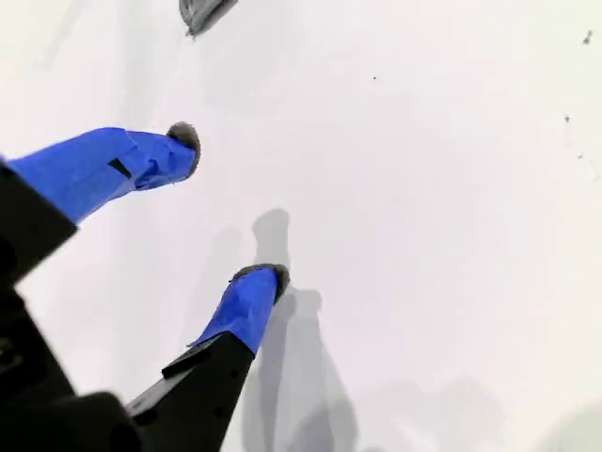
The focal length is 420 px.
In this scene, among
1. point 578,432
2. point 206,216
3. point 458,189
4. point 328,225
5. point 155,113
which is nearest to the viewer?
point 578,432

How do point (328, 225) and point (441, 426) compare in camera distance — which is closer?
point (441, 426)

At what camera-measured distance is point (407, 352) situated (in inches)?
4.66

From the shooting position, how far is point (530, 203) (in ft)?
0.341

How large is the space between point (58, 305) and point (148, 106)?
0.458ft

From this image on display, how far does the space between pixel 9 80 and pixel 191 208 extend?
36.6cm

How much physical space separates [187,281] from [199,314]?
0.059 feet

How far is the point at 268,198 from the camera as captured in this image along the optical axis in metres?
0.164

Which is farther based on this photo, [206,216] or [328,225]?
[206,216]

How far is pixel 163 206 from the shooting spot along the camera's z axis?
8.39 inches

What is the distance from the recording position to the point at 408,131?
12.9 cm

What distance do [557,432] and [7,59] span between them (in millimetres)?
560

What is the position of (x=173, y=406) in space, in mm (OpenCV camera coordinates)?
(-24, 33, 78)

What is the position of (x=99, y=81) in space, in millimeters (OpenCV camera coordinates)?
(-141, -99, 294)

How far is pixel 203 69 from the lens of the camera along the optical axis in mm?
209

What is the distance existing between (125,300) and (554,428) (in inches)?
7.68

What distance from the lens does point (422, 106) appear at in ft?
0.419

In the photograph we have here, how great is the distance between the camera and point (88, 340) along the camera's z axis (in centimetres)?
24.0

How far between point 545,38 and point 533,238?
0.052 m

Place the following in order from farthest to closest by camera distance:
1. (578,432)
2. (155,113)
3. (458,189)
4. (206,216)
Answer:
(155,113) > (206,216) > (458,189) > (578,432)

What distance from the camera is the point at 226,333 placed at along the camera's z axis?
0.099 metres

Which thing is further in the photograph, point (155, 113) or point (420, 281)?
point (155, 113)

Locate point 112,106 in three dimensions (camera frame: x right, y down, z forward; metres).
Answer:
(-0.123, -0.076, 0.273)
